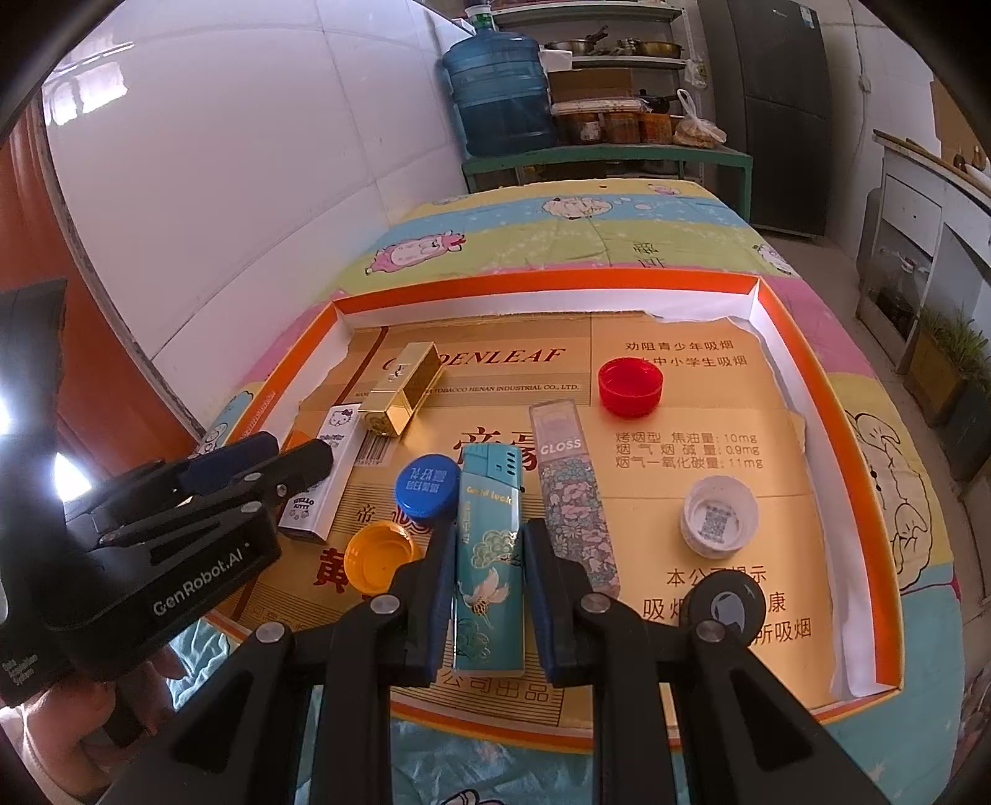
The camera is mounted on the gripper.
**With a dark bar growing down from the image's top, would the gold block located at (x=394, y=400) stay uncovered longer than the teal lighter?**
No

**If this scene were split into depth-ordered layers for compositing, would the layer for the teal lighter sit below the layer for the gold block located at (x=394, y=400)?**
No

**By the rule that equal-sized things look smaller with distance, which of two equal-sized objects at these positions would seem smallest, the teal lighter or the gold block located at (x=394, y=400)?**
The gold block

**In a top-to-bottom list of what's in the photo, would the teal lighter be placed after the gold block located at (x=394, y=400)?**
Yes

